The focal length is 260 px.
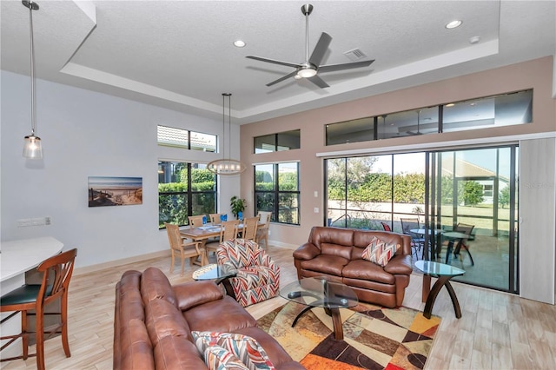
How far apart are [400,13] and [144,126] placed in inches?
207

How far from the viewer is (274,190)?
7.40 m

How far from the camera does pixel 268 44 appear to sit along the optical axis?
12.5ft

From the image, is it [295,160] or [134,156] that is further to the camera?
[295,160]

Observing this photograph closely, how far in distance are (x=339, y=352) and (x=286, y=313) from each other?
91cm

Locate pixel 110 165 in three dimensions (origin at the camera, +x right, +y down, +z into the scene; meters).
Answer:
(-3.42, -0.40, 5.35)

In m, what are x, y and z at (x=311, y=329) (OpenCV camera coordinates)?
(0.38, 1.66, 3.00)

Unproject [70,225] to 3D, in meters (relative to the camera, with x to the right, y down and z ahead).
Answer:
(-3.82, 0.74, 4.81)

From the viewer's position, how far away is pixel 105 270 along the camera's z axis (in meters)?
5.10

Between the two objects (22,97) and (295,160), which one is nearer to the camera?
(22,97)

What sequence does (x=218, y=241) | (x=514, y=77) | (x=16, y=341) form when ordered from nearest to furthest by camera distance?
(x=16, y=341), (x=514, y=77), (x=218, y=241)

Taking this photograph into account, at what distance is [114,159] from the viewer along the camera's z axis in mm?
5395

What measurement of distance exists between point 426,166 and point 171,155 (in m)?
5.54

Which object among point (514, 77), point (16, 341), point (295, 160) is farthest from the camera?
point (295, 160)

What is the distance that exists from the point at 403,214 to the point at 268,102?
4.03m

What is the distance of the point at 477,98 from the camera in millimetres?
4344

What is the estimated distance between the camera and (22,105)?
4328 mm

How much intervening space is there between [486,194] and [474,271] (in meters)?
1.28

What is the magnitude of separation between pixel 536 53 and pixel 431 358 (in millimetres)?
4274

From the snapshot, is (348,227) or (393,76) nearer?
(393,76)

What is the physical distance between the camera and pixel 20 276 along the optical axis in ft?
8.97

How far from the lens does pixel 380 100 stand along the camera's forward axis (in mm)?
5332

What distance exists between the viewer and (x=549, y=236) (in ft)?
12.0
